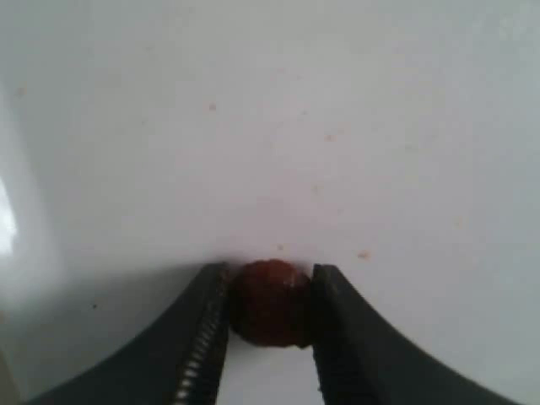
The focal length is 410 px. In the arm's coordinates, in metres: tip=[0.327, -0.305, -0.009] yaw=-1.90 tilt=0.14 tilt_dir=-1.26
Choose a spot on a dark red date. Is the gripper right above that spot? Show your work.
Dark red date: pixel (267, 301)
Going straight down, the gripper lands at: (274, 294)
Gap right in the image ≈ -0.004 m
Gap up in the image ≈ 0.006 m
Image right, in the arm's axes = (cos(yaw), sin(yaw)) = (cos(-1.90), sin(-1.90)) = (-0.323, -0.946)
Image up, in the arm's axes = (-sin(yaw), cos(yaw)) = (0.946, -0.323)
Move = gap right × image right + gap up × image up = -0.004 × (-0.323, -0.946) + 0.006 × (0.946, -0.323) = (0.007, 0.002) m
Goal = tip + move = (0.327, -0.305) + (0.007, 0.002) = (0.334, -0.303) m
Length of the move = √(0.007² + 0.002²) = 0.007 m
Lined up (within 0.02 m)? 0.007 < 0.02, so yes
